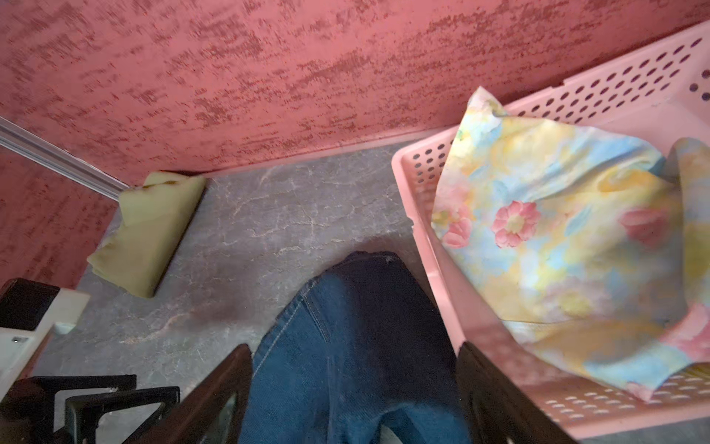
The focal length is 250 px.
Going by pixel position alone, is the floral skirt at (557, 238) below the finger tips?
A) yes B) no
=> B
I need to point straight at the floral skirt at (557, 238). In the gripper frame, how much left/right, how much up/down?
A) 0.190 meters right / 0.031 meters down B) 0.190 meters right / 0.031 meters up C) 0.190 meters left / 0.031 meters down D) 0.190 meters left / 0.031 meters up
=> A
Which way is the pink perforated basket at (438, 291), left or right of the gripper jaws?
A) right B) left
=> A
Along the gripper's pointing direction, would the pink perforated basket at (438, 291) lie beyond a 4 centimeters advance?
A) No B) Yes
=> B
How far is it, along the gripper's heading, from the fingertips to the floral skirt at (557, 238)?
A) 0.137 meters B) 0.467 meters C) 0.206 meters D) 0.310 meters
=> A
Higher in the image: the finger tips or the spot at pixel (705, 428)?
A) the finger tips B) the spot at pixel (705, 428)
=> A
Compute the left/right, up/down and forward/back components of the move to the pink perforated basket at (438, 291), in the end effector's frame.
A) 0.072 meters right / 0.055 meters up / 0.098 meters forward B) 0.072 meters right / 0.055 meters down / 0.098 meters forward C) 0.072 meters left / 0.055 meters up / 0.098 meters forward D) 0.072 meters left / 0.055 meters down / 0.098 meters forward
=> B
